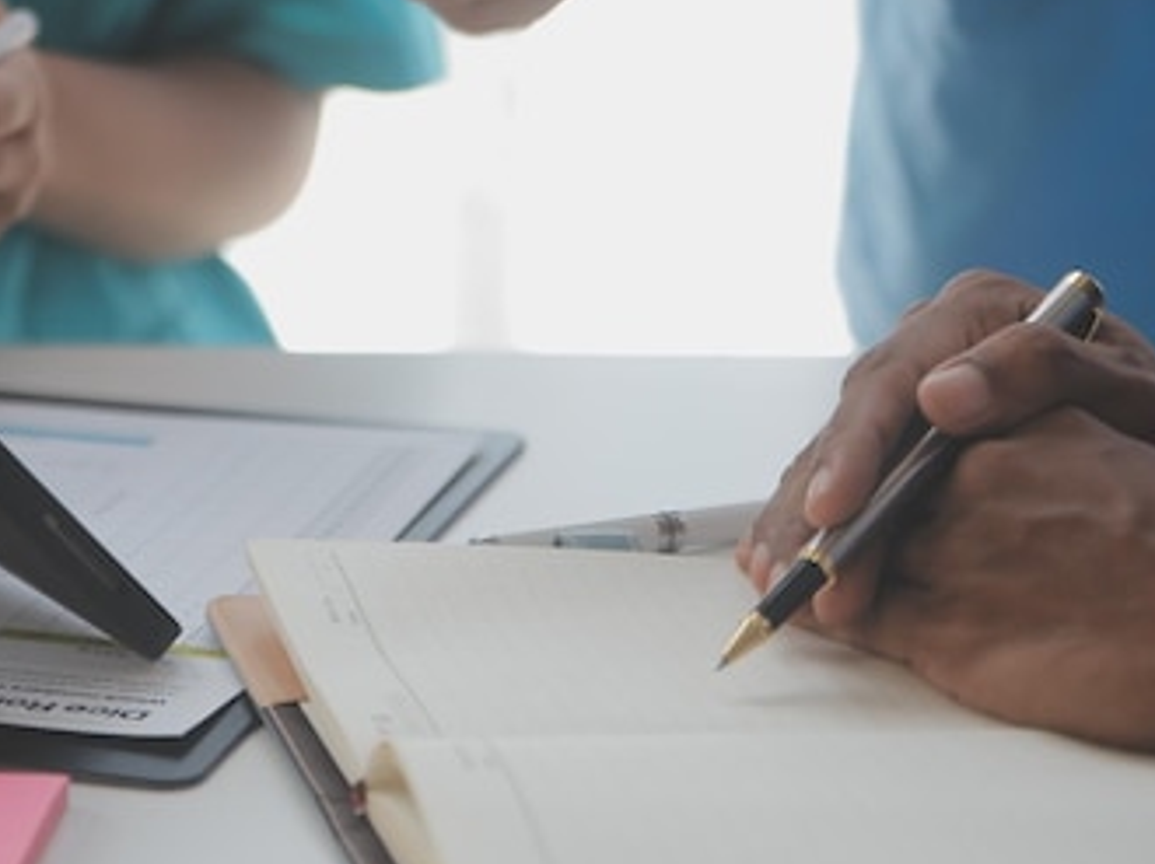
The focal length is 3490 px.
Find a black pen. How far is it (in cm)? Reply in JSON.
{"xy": [897, 487], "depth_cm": 82.2}
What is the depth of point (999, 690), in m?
0.783
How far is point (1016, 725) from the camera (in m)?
0.780
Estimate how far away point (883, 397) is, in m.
0.850
